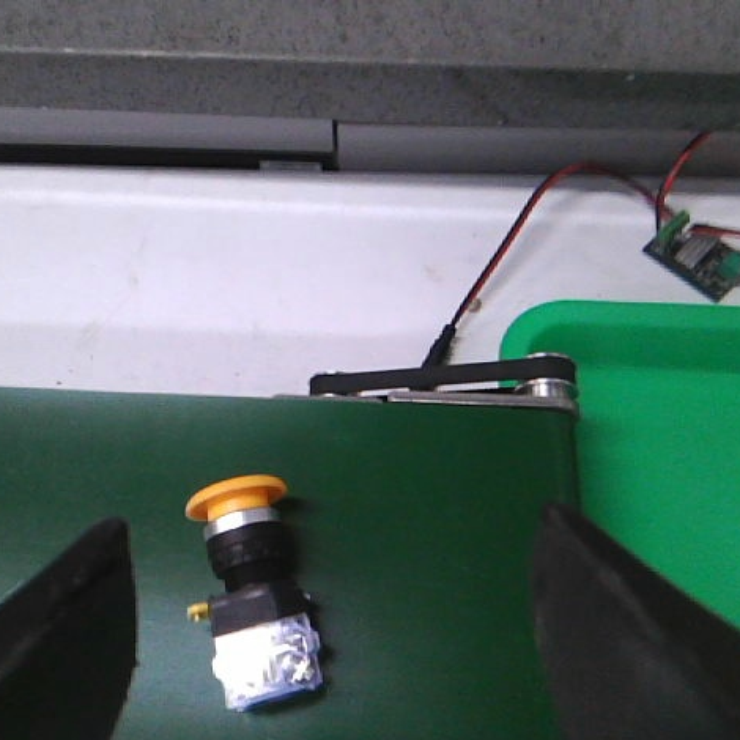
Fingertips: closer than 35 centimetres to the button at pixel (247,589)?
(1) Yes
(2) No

(1)

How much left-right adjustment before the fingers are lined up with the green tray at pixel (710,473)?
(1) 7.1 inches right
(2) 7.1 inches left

(1)

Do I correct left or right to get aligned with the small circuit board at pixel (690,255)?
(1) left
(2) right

(2)

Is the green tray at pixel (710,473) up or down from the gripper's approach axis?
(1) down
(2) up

(1)

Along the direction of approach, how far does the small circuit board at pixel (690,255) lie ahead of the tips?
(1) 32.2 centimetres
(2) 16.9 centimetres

(1)

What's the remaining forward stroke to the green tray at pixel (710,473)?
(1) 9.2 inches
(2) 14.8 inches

(1)

